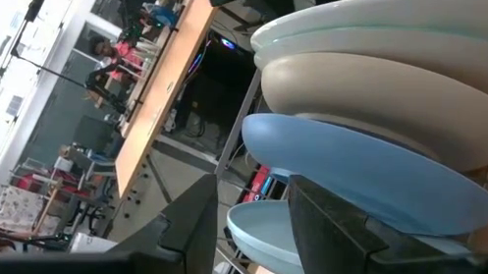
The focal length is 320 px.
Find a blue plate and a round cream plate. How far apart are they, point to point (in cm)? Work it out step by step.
Blue plate: pixel (419, 196), depth: about 18.4 cm
Round cream plate: pixel (377, 95), depth: about 19.8 cm
Difference in the image plane: about 6.3 cm
Depth difference = 19.8 - 18.4 = 1.4 cm
Straight-line distance = sqrt(difference in the image plane^2 + depth difference^2) = sqrt(6.3^2 + 1.4^2) = 6.5 cm
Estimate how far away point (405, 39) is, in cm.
18.6
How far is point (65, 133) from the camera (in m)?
3.963
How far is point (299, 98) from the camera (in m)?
0.244
